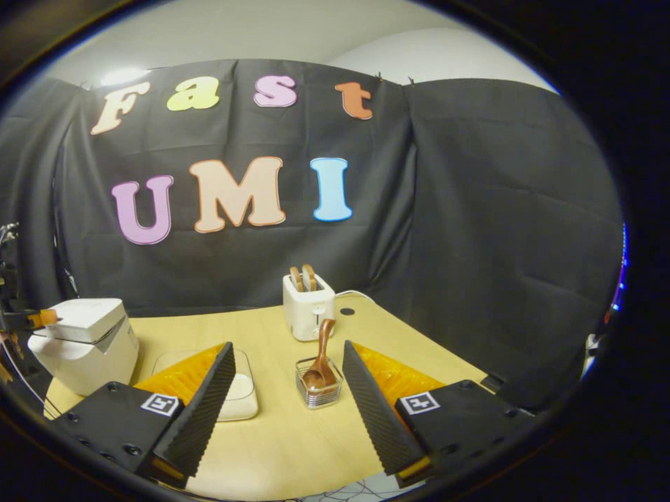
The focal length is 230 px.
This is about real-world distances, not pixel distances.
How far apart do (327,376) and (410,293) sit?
0.89 meters

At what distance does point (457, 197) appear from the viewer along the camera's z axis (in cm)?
90.0

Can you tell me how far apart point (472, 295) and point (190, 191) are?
1289mm

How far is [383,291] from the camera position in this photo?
3.691 feet

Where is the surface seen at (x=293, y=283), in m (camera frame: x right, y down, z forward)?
(-0.127, 0.115, 0.675)

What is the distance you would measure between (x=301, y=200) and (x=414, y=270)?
71.6 cm

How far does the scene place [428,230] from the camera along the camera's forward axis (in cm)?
105.2

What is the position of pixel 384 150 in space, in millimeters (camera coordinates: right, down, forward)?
(267, -550, 977)

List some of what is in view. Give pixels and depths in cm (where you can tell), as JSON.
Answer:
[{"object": "rice box", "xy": [235, 390], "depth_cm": 37.5}, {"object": "lid", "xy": [86, 312]}, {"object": "tabletop", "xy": [278, 445]}, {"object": "holder", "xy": [322, 394], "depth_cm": 35.9}, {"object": "spoon", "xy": [323, 357], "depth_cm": 42.4}]

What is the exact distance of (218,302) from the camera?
81.0 centimetres

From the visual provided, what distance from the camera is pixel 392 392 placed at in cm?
8.4

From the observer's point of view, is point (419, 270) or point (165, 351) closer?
point (165, 351)

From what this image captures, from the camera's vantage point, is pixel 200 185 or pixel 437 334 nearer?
pixel 200 185

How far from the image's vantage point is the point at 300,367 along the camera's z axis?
42.3cm

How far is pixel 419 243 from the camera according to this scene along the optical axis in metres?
1.10

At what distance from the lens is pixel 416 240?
3.662 ft

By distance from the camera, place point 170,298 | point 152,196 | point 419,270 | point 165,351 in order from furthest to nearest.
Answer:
point 419,270, point 170,298, point 152,196, point 165,351

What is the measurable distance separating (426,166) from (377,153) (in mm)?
265
